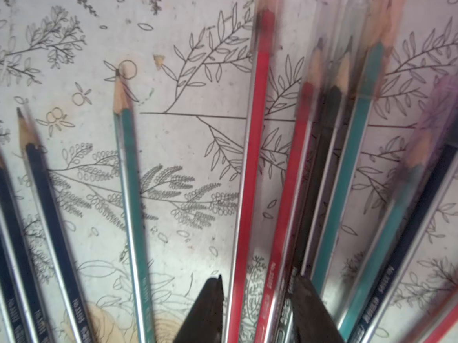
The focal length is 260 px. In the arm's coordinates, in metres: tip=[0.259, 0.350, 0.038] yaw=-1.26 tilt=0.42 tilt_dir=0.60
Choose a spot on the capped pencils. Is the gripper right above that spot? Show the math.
Capped pencils: at (355, 142)
Spot straight below the gripper: (263, 267)
Gap right in the image ~ 0.035 m
Gap up in the image ~ 0.052 m
Image right, in the arm's axes = (cos(yaw), sin(yaw)) = (cos(-1.26), sin(-1.26)) = (0.306, -0.952)
Image up, in the arm's axes = (-sin(yaw), cos(yaw)) = (0.952, 0.306)
Move = gap right * image right + gap up * image up = 0.035 * (0.306, -0.952) + 0.052 * (0.952, 0.306) = (0.060, -0.017) m
Target = tip + move = (0.259, 0.350) + (0.060, -0.017) = (0.319, 0.333) m
Length of the move = sqrt(0.060**2 + (-0.017)**2) = 0.062 m
Lined up (within 0.02 m)? 0.062 >= 0.02, so no
